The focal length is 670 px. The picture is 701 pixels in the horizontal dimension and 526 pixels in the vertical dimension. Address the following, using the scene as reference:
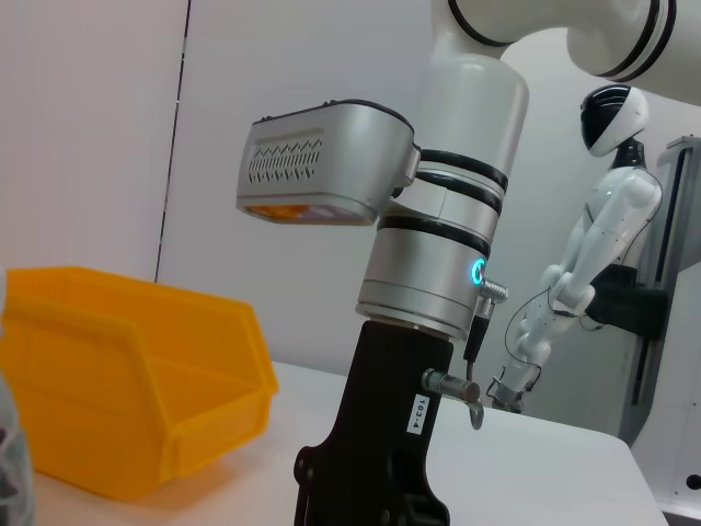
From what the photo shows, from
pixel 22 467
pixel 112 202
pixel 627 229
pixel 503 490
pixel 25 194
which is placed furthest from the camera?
pixel 627 229

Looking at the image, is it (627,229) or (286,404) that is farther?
(627,229)

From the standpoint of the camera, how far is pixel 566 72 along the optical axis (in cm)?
216.2

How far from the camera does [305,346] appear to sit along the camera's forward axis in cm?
85.0

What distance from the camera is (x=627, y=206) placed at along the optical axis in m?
1.730

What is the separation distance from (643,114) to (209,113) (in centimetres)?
146.3

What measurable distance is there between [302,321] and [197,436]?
1.416 ft

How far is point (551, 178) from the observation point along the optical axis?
7.195 feet

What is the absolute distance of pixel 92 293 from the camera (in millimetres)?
572

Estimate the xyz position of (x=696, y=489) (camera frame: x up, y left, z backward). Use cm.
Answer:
(-60.0, -94.6, -180.5)

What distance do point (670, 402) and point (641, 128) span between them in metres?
0.758

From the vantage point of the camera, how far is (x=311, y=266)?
0.846 meters

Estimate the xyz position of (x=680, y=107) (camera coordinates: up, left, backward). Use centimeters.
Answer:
(48.6, -103.6, -207.0)

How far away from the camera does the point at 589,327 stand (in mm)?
2129

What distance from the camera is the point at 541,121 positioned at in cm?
219.0

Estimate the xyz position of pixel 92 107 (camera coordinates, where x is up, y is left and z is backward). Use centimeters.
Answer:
(16.5, 26.1, -70.1)

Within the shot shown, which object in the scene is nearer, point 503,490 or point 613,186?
point 503,490

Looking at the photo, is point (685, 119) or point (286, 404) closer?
point (286, 404)

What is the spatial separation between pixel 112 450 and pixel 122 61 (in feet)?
1.562

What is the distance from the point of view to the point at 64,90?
654 millimetres

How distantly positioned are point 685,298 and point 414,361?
5.585 ft

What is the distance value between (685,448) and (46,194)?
1.759m

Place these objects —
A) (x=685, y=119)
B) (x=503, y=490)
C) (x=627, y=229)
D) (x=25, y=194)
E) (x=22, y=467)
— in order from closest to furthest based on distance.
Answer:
(x=22, y=467) → (x=503, y=490) → (x=25, y=194) → (x=627, y=229) → (x=685, y=119)
